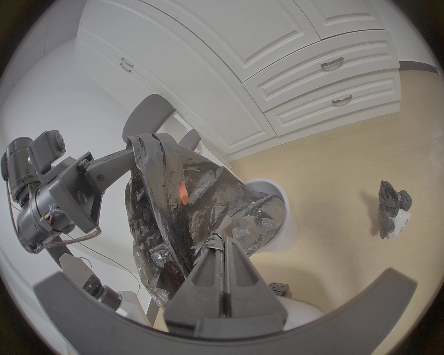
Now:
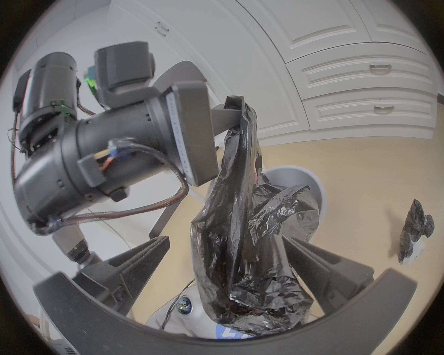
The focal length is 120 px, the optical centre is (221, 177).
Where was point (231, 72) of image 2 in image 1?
[196, 99]
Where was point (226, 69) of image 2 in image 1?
[191, 97]
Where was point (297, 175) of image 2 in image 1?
[264, 185]
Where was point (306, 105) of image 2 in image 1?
[268, 115]
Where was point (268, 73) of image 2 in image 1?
[229, 95]
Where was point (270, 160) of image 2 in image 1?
[246, 170]
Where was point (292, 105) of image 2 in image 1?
[255, 118]
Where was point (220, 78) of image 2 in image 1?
[187, 106]
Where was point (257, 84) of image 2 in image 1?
[220, 105]
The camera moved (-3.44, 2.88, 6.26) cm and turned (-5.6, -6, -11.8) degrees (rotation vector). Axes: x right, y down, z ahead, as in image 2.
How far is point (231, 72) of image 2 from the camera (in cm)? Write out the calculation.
Same point in image 1: (196, 99)
Lens distortion: too large to triangulate
Depth by eye ≈ 50.2 cm
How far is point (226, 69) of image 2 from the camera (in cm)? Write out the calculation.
Same point in image 1: (191, 97)
Lens distortion: too large to triangulate
Depth by eye ≈ 49.5 cm
